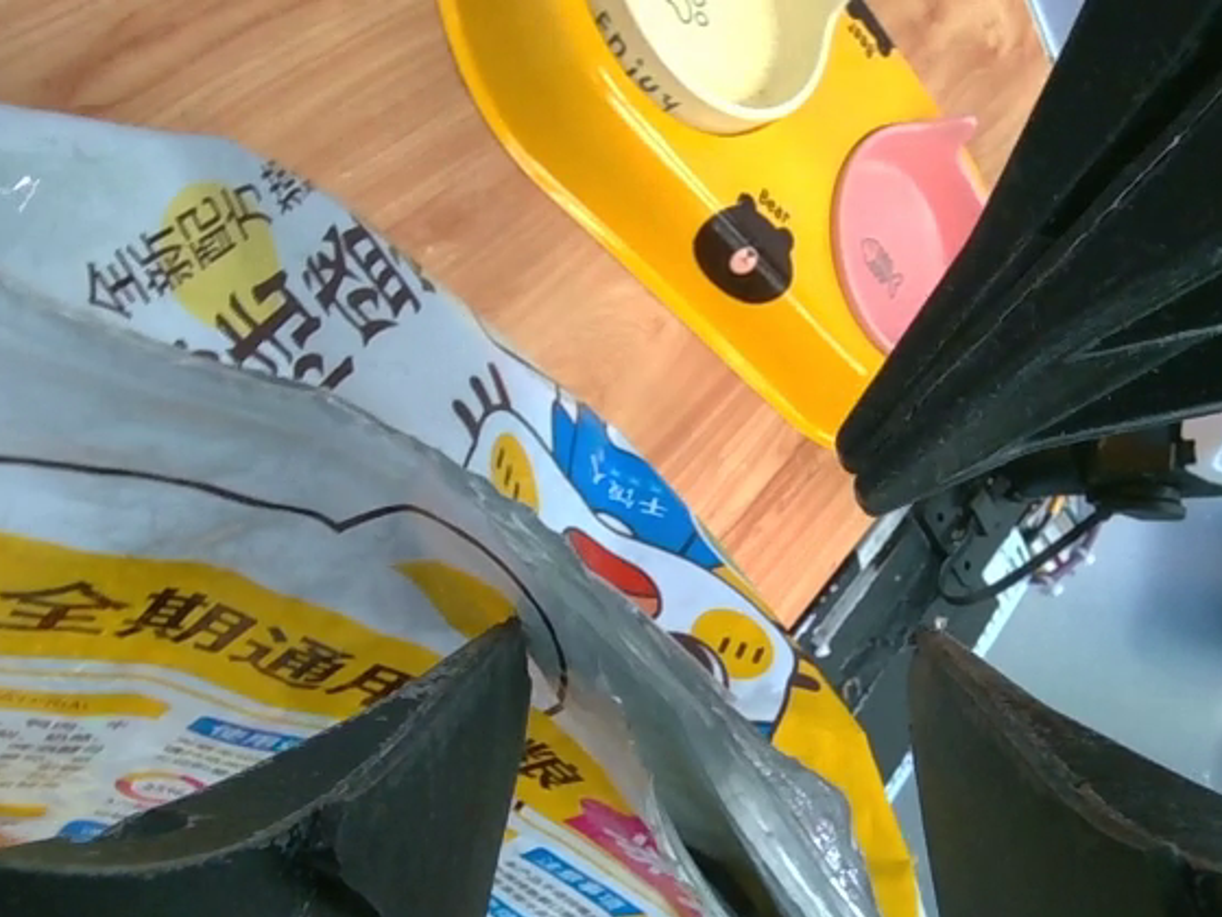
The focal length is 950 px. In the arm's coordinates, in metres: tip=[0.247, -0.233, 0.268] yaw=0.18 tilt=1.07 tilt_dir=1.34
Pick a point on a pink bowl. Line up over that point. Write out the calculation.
Pink bowl: pixel (904, 201)
Where the gripper would land: (308, 598)
Error right in the picture: about 0.306 m
Error up in the picture: about 0.224 m
Picture right, in the arm's axes = (cos(yaw), sin(yaw)) = (cos(0.18), sin(0.18)) = (0.984, 0.179)
Picture up, in the arm's axes = (-sin(yaw), cos(yaw)) = (-0.179, 0.984)
Move = error right * picture right + error up * picture up = 0.306 * (0.984, 0.179) + 0.224 * (-0.179, 0.984) = (0.261, 0.275) m
Goal = tip + move = (0.247, -0.233) + (0.261, 0.275) = (0.508, 0.042) m
Distance to move = sqrt(0.261^2 + 0.275^2) = 0.379 m
Lined up to begin with (within 0.02 m)? 0.379 >= 0.02, so no
